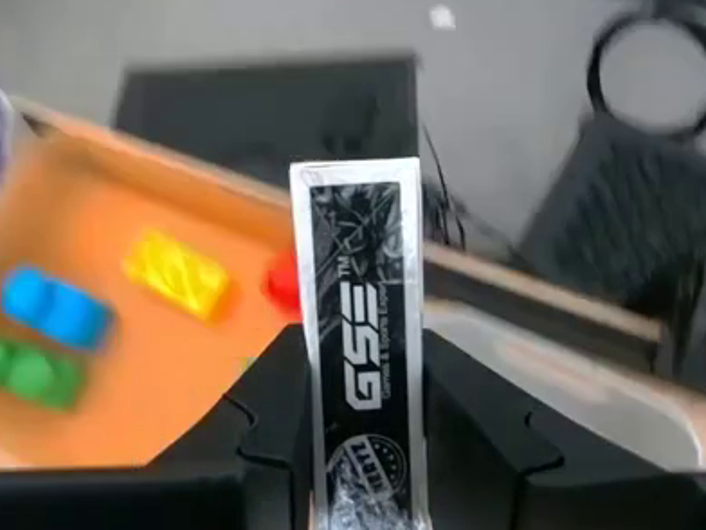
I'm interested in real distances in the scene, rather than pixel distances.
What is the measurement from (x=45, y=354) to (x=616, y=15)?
1.495m

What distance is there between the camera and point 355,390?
0.090 metres

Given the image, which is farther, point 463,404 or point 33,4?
point 33,4

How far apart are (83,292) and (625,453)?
0.347 metres

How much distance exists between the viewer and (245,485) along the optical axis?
1.41 inches

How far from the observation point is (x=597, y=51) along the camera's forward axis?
1271 millimetres

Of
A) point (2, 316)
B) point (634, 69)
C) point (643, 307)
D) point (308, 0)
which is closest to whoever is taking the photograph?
point (2, 316)

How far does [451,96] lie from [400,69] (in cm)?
55.6

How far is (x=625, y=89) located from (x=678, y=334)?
3.893ft

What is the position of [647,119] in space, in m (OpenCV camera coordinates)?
(0.646, -0.321, 1.323)

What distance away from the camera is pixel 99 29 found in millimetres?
1496

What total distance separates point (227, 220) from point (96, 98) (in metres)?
1.255

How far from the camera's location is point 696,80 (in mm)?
1346

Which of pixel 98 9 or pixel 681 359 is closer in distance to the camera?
pixel 681 359

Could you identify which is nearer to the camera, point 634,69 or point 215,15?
point 634,69

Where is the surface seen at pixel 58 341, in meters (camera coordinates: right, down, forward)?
(-0.196, 0.051, 0.372)

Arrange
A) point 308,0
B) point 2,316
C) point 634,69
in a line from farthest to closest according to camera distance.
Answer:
point 308,0
point 634,69
point 2,316

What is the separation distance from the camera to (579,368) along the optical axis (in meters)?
0.286

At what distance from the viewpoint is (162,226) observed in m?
0.396

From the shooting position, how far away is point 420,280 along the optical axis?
0.295 feet

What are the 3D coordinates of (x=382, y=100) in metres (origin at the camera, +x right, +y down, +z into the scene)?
(0.041, -0.239, 0.841)

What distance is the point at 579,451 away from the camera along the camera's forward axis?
0.064m

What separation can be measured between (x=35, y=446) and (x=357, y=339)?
13.82 inches
